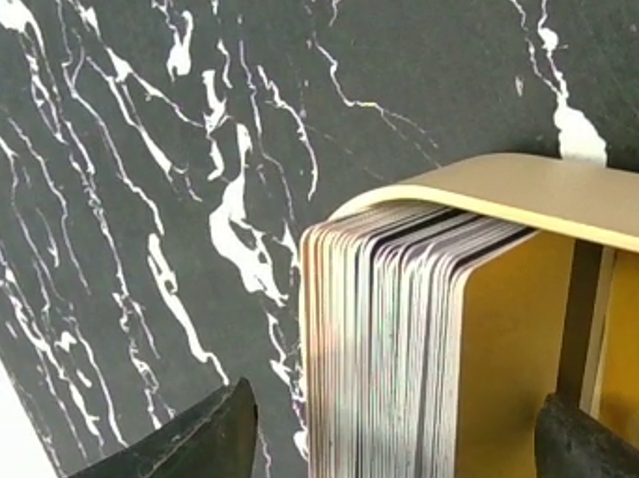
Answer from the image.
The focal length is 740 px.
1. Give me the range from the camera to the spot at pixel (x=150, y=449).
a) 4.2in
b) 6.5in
a) 4.2in
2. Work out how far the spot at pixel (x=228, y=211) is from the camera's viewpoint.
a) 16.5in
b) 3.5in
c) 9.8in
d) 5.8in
c) 9.8in
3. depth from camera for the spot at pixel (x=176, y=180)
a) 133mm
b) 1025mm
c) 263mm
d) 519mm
c) 263mm
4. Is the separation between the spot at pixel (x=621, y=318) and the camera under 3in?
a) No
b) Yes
a) No
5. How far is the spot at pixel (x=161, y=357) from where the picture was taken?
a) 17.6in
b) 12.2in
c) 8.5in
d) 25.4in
b) 12.2in
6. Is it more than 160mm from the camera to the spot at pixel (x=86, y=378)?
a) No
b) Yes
b) Yes
